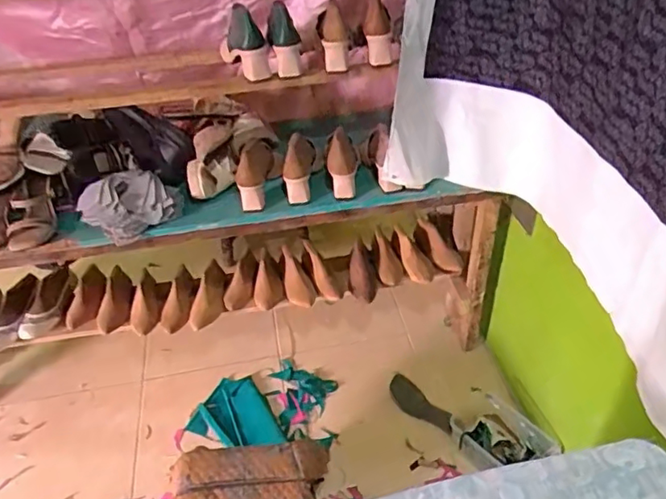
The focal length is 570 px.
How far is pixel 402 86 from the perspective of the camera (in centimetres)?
124.3

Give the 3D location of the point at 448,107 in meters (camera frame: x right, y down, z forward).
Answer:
(0.261, -0.318, 1.276)

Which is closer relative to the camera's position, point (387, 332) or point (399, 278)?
point (399, 278)

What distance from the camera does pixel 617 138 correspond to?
3.075 feet

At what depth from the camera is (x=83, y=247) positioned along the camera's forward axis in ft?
4.071

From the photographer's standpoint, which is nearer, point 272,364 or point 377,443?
point 377,443

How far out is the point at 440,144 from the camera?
4.318 ft

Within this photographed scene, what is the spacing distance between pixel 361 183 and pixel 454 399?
671 mm

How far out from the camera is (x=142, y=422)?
5.280ft

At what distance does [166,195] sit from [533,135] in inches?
33.08

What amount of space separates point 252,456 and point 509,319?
76.7 centimetres

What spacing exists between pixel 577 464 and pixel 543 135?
850mm

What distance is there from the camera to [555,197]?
122.8 centimetres

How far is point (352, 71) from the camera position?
1257 millimetres

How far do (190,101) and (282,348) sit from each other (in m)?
0.796

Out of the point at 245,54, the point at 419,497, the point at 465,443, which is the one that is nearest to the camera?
the point at 419,497

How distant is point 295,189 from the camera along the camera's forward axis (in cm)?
127.4

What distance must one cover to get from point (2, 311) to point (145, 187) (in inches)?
24.80

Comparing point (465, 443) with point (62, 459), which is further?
point (62, 459)

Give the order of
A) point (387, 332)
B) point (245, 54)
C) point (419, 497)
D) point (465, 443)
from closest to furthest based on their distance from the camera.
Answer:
point (419, 497) → point (245, 54) → point (465, 443) → point (387, 332)

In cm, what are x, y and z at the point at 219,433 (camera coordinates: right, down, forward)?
(-31.1, 50.6, 155.8)

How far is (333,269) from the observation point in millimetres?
1782

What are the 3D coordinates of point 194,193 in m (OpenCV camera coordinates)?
(-0.303, -0.122, 1.272)
